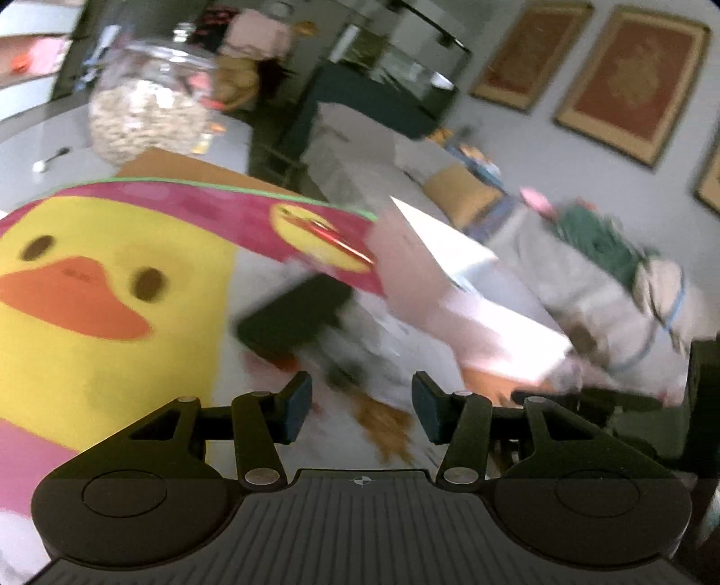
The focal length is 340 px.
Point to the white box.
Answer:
(450,279)

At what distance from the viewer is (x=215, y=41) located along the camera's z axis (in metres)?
1.683

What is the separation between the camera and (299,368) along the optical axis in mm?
197

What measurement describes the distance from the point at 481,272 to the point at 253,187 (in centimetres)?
34.4

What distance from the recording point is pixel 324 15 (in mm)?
3440

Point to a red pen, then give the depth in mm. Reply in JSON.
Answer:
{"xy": [333, 239], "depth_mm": 377}

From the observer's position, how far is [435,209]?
142.4 cm

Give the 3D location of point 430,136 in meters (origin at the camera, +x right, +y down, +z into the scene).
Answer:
(0.510, -1.201, 2.271)

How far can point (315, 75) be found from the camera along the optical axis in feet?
6.400

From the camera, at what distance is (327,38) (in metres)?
3.535

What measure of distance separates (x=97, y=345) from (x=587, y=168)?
1.739 meters

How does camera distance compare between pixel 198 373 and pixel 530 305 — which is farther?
pixel 530 305

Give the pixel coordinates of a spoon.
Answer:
(43, 164)

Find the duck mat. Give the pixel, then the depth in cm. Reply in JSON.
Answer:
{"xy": [90, 315], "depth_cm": 13.2}

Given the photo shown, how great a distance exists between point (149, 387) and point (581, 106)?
1960 millimetres

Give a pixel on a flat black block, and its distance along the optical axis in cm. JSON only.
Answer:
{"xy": [293, 315], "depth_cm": 20.4}

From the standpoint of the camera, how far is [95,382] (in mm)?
112

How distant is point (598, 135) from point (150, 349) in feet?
5.852

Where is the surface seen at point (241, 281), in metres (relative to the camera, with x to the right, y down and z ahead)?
(-0.086, -0.012, 0.232)

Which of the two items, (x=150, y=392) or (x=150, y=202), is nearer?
(x=150, y=392)

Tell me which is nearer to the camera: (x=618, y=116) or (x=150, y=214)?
(x=150, y=214)

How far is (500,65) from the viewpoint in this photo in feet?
6.031
